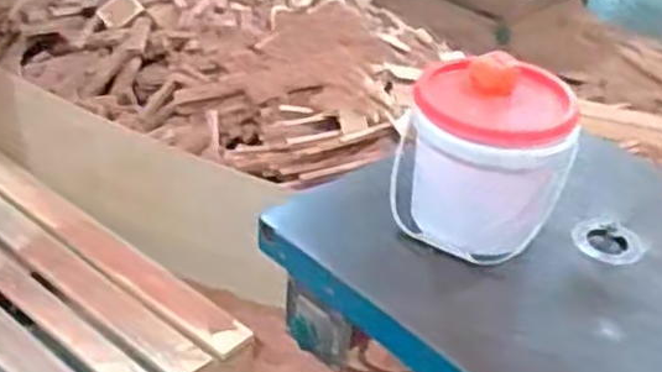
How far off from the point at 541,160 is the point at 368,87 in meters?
1.549

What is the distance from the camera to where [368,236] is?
1193 mm

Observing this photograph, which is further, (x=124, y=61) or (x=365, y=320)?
(x=124, y=61)

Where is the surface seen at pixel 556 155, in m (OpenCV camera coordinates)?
(0.267, -0.037, 1.030)

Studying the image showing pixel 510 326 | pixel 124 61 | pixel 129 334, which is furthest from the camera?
pixel 124 61

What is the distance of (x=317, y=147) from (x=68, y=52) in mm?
991

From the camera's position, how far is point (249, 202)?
219.8 centimetres

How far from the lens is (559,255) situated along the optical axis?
1128 mm

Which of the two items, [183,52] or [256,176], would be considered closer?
[256,176]

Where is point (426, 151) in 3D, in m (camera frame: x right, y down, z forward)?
(0.120, -0.044, 1.099)

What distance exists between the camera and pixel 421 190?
3.707ft

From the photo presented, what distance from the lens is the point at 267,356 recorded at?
6.661 feet

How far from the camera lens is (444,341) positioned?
986 mm

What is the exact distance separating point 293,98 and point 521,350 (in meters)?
1.673

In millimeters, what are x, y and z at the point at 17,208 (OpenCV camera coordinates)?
(-785, 56, 2172)

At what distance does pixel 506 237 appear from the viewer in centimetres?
108.7

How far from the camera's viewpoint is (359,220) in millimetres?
1206

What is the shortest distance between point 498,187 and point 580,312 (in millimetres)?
178

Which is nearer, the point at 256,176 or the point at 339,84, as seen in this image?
the point at 256,176

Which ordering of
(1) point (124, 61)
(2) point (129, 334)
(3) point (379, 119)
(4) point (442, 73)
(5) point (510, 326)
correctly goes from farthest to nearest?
(1) point (124, 61)
(3) point (379, 119)
(2) point (129, 334)
(4) point (442, 73)
(5) point (510, 326)

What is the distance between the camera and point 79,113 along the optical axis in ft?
7.681

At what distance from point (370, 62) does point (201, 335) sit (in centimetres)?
107.8

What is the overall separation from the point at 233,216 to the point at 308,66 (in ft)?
2.068
